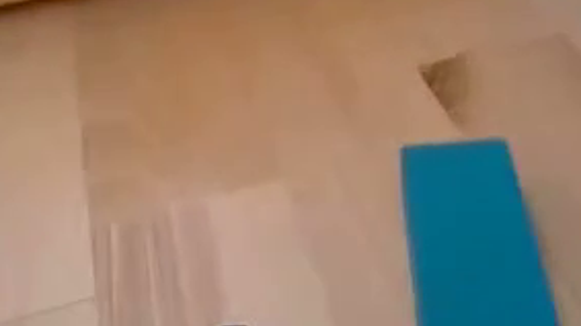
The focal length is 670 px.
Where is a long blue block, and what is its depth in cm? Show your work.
Position in the image: (491, 308)
Endpoints: (418, 319), (552, 303)
Apparent size = √((552 − 418)² + (319 − 303)²) = 135 px
Actual size ≈ 2.3 cm
Distance = focal length × actual size / apparent size = 670 × 2.3 / 135 = 11.4 cm
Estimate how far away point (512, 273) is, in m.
0.120
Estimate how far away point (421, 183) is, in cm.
13.8
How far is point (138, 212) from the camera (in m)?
0.156
